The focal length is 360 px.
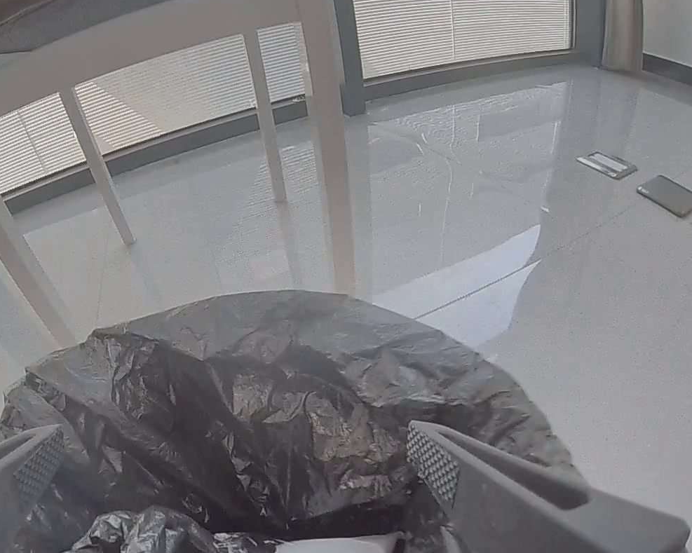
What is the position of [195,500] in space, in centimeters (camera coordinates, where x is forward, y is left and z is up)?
(16.6, 7.3, -12.3)

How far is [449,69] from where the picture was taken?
1.294 metres

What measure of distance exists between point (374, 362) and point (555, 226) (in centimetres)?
59.0

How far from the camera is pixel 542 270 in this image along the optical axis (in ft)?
1.742

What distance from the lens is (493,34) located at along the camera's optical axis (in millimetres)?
1393

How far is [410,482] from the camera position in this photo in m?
0.164

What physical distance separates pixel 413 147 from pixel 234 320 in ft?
2.732

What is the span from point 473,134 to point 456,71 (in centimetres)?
56.2

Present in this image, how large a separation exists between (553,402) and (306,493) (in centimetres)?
31.3

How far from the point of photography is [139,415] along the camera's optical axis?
0.147 m

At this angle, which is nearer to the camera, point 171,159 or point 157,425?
point 157,425

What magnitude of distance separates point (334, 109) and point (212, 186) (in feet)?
1.978

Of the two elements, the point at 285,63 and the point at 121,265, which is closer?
the point at 121,265

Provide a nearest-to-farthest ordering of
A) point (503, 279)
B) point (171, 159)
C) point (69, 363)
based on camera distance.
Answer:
point (69, 363) → point (503, 279) → point (171, 159)

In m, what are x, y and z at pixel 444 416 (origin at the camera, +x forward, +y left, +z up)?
(0.139, -0.039, -0.053)

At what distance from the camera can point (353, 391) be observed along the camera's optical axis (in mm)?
155

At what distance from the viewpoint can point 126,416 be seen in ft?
0.470

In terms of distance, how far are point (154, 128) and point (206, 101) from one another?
194 millimetres

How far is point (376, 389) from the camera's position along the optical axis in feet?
0.485

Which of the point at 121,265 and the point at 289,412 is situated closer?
the point at 289,412

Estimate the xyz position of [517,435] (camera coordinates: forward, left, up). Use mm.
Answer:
(120, -61, -53)

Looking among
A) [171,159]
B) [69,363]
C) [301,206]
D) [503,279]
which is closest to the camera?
[69,363]

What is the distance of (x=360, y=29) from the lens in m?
1.133
